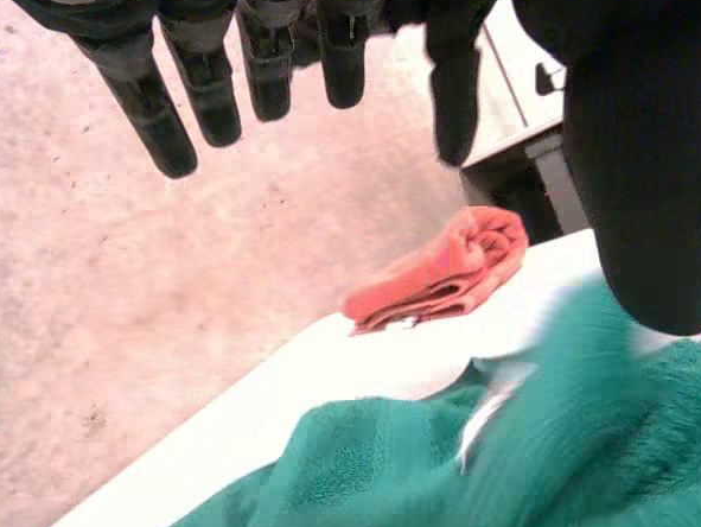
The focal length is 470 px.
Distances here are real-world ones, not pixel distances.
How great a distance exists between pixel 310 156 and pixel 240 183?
23.3 centimetres

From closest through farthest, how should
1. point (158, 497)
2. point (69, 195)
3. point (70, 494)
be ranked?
1. point (158, 497)
2. point (70, 494)
3. point (69, 195)

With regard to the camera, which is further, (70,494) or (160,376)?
(160,376)

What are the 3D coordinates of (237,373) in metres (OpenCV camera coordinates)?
(-0.183, 0.179, 0.756)

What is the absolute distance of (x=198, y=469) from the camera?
456mm

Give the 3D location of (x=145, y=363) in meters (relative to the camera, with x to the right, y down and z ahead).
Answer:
(-0.287, 0.140, 0.650)

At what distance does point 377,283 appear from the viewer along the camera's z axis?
595mm

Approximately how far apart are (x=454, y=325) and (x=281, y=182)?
582mm

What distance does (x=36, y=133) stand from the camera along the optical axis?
0.63 meters

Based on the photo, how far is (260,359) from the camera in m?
0.80

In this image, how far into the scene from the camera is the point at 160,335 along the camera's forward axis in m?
0.68

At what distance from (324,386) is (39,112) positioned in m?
0.55

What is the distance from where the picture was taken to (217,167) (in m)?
0.85

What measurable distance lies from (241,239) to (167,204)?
143 millimetres

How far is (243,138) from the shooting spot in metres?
0.92

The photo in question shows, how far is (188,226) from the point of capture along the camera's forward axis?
76.9cm

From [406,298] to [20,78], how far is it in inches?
23.62

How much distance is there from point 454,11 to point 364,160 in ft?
3.30

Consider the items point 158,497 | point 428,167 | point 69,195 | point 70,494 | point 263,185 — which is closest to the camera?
point 158,497

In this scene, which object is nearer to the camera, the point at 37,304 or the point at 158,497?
the point at 158,497

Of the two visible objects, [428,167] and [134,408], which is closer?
[134,408]

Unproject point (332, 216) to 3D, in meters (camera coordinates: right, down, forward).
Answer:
(-0.040, -0.106, 1.061)

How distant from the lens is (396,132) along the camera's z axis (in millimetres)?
1403
